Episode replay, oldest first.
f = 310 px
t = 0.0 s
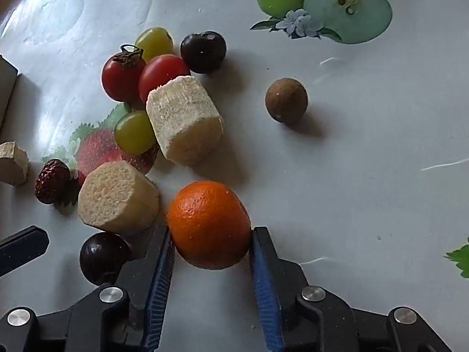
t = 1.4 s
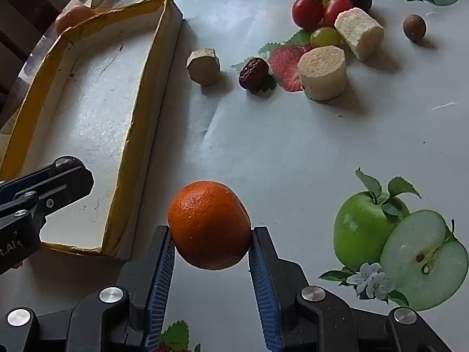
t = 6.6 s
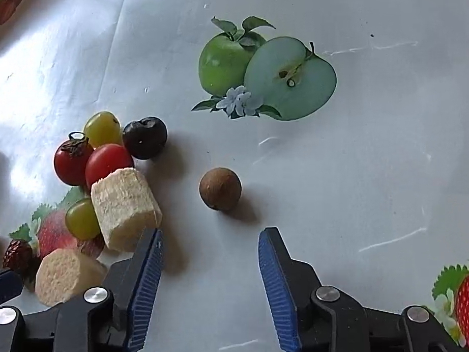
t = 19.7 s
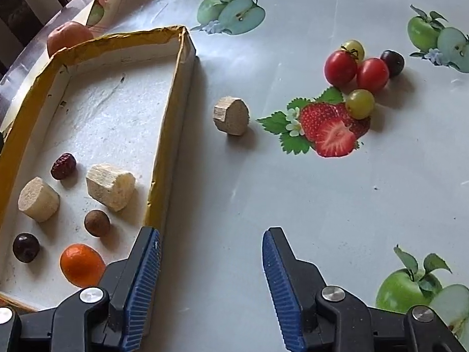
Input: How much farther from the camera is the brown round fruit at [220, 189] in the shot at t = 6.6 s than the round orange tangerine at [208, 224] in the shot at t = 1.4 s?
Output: 0.048 m.
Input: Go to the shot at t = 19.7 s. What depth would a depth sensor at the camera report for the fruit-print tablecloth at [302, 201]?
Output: Approx. 0.220 m.
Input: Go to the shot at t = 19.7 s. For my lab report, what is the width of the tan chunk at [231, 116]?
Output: Approx. 0.032 m.
